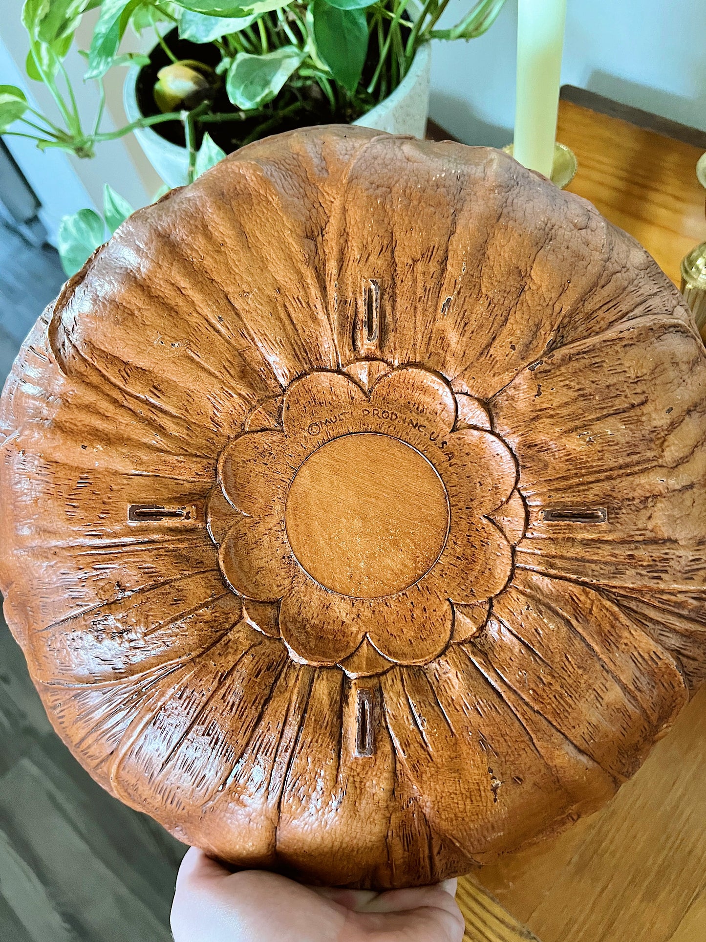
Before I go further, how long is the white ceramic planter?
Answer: 0.144 m.
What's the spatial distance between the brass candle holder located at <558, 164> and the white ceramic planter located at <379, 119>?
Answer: 0.113 m.
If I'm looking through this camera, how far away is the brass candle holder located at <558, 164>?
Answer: 0.536 m.
